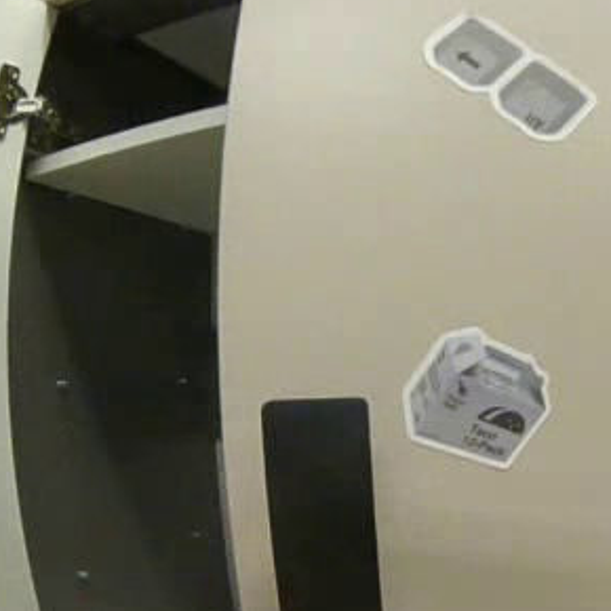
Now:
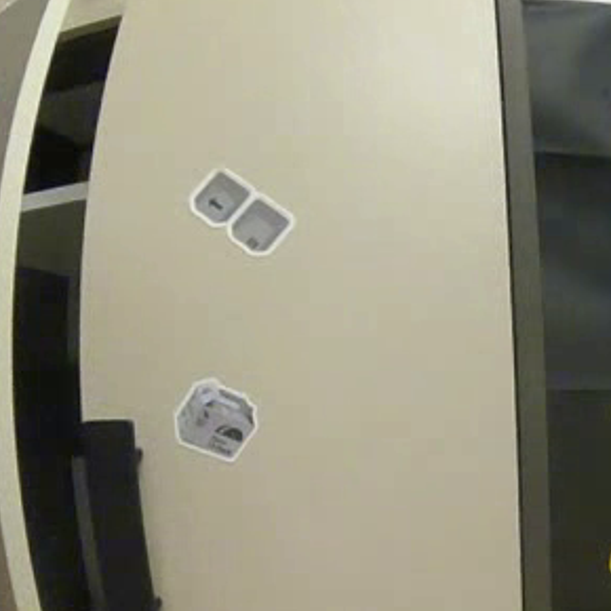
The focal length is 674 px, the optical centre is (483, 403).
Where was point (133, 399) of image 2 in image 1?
[357, 355]
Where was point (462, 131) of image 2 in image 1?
out of view
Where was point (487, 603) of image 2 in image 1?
out of view
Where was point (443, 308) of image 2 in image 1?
out of view
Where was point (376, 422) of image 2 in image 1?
out of view
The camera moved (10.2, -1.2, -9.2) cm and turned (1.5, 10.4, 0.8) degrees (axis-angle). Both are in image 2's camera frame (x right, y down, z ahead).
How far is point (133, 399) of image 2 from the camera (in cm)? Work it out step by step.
Match in image 1: (357, 355)
Lens distortion: too large to triangulate
Depth ≈ 35.9 cm
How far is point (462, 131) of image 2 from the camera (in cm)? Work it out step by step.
Match in image 1: out of view, so can't triangulate
Depth ≈ 37.0 cm
